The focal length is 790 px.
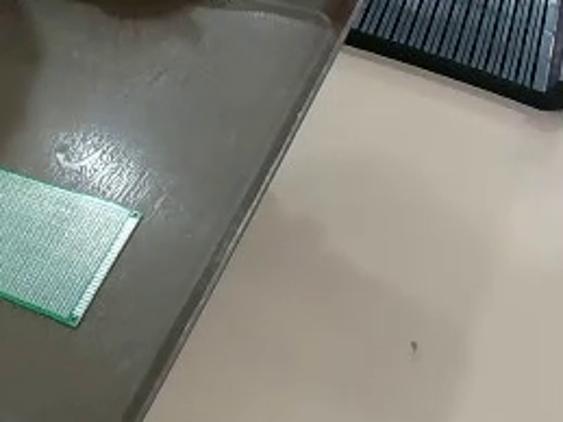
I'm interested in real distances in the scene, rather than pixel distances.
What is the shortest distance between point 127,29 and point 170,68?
2.28 inches

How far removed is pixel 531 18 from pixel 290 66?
370 mm

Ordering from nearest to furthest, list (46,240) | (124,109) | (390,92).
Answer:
1. (46,240)
2. (124,109)
3. (390,92)

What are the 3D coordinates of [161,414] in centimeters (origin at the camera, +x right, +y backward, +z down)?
(-8.6, -55.6, 14.8)

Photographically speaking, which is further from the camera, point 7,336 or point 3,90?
point 3,90

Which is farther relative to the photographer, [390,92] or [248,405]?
[390,92]

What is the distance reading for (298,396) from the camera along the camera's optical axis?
1.871ft

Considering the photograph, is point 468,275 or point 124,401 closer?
point 124,401

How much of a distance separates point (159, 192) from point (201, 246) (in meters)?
0.049

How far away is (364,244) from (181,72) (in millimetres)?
211

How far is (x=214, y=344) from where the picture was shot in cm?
58.8

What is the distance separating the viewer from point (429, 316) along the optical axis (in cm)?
61.4

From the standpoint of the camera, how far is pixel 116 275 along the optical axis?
0.456 m

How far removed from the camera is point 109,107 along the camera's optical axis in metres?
0.529

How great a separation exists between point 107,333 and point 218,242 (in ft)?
0.275

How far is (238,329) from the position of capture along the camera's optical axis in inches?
23.49

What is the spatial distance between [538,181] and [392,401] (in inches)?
10.06

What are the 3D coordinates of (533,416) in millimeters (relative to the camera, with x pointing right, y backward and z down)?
(200, -575, 151)

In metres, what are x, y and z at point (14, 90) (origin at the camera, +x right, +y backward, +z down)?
(-0.192, -0.549, -0.092)

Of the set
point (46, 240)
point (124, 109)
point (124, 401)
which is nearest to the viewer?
point (124, 401)

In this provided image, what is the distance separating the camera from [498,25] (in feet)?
2.529

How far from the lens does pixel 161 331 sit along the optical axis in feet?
1.426

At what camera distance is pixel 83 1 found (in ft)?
1.949
